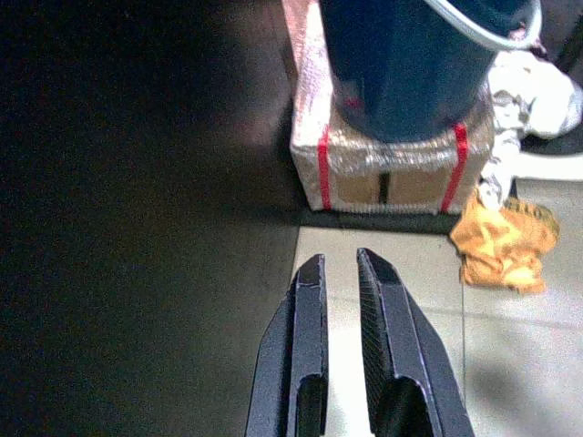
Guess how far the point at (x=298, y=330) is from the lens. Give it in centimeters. roughly 7.9 centimeters
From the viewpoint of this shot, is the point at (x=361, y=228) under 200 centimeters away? yes
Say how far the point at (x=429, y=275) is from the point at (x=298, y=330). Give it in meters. roughly 0.741 meters
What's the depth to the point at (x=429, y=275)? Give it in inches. roughly 29.9 inches
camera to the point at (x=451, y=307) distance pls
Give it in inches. roughly 28.7 inches
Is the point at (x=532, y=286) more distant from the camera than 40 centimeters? yes
